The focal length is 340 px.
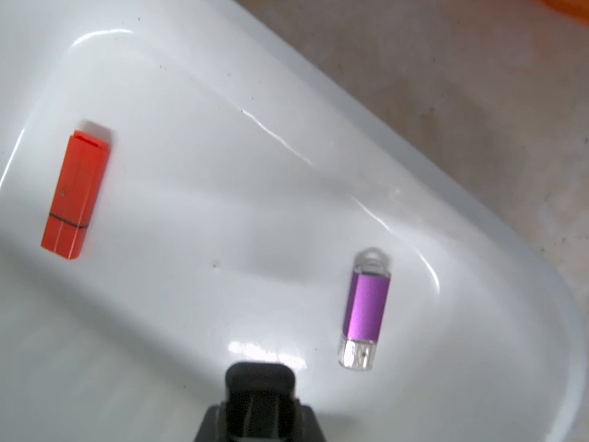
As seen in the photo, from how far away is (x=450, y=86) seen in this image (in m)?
0.165

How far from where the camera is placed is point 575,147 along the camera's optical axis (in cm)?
17.6

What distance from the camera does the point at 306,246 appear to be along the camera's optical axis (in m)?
0.165

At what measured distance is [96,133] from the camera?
0.480ft

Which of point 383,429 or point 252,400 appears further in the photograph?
point 383,429

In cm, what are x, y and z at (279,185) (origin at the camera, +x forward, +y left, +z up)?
(15.9, 0.8, 1.5)

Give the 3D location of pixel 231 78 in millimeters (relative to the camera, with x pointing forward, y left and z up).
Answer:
(149, 28, 58)

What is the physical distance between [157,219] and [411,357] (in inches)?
5.58

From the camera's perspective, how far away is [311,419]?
0.075 metres

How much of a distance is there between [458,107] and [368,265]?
77 millimetres

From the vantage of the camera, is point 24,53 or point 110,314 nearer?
point 24,53

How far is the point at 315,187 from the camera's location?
16.1cm

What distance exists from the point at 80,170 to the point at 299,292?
11.5 centimetres

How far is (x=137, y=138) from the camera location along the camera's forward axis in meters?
0.149

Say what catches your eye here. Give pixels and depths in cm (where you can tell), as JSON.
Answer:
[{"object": "purple drive", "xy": [366, 310], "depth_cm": 16.6}, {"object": "storage box", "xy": [176, 107], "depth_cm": 14.9}, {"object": "red drive", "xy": [76, 192], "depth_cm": 14.4}, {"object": "black drive", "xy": [259, 391]}]

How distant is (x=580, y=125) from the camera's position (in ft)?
0.572

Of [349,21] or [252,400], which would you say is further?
[349,21]
